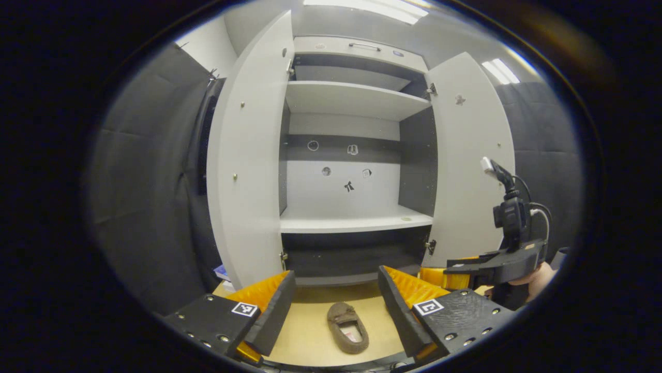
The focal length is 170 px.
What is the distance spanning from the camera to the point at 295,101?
48.3 centimetres

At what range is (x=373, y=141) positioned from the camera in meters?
0.623

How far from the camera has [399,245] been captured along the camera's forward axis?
61.2 centimetres

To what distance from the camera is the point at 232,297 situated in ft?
0.257

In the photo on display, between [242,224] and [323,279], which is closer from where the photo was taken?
[242,224]

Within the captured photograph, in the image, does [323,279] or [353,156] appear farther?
[353,156]

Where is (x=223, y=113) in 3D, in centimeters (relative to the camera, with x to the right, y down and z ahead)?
(-10.3, -8.2, 11.8)

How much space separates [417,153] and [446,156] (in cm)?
14.6

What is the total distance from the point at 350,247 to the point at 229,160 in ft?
1.940

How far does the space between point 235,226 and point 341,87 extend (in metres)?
0.469

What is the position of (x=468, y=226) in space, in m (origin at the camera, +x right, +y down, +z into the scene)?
(0.344, 0.109, 0.297)

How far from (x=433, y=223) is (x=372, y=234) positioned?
28.1cm

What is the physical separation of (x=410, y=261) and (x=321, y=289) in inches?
13.16

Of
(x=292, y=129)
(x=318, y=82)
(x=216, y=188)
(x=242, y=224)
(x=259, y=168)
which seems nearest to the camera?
(x=216, y=188)

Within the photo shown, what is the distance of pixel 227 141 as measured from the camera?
0.137 meters

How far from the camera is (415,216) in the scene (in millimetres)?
468

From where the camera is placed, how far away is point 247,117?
17.6 centimetres

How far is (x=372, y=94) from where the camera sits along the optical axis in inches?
16.38

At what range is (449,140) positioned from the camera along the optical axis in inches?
14.17

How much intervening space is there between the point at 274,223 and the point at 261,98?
0.281 meters

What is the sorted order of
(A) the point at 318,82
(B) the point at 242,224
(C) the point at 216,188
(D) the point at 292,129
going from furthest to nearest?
(D) the point at 292,129 → (A) the point at 318,82 → (B) the point at 242,224 → (C) the point at 216,188

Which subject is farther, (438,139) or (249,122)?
(438,139)

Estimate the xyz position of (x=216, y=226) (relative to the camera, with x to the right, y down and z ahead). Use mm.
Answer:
(-109, 41, 127)
